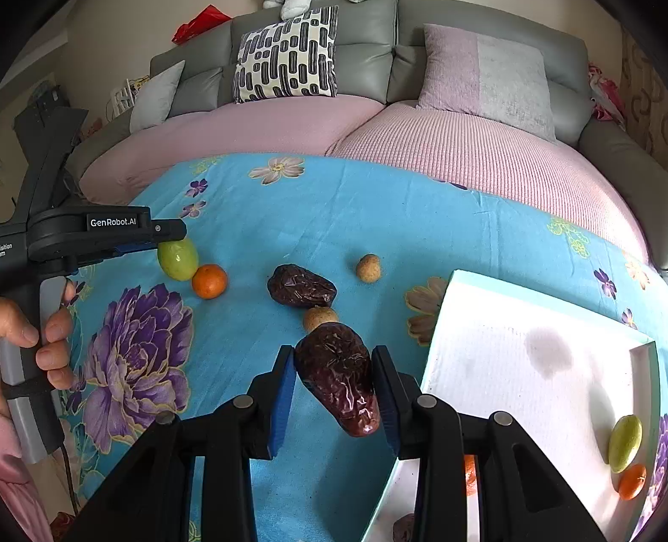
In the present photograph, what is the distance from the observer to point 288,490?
0.397ft

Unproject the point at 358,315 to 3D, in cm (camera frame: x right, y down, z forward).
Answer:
(2.0, 3.5, 20.5)

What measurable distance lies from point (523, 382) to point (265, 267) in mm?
249

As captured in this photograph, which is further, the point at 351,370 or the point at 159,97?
the point at 159,97

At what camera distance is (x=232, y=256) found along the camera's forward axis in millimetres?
260

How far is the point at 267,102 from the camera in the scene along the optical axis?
67.9 cm

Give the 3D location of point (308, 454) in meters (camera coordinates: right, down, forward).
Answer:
(-0.016, 0.118, 0.138)

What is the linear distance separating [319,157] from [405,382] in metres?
0.362

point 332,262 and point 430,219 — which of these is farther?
point 430,219

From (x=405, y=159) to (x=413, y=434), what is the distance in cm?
41.0

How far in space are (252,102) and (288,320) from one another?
823mm

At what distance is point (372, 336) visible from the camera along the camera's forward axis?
192 mm

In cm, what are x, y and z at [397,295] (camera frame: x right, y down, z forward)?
(5.3, 2.0, 21.4)

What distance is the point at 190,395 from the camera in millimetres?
165

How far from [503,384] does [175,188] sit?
508mm

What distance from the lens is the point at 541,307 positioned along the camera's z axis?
0.542 feet

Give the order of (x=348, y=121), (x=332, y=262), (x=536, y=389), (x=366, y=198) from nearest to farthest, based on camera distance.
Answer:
(x=536, y=389), (x=332, y=262), (x=366, y=198), (x=348, y=121)

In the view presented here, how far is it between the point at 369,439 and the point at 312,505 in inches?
2.36

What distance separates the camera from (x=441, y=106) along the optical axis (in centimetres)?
53.9

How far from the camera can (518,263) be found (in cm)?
22.1

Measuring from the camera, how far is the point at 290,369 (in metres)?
0.100

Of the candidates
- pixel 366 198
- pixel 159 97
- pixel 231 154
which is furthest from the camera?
pixel 159 97

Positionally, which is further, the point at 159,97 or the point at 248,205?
the point at 159,97
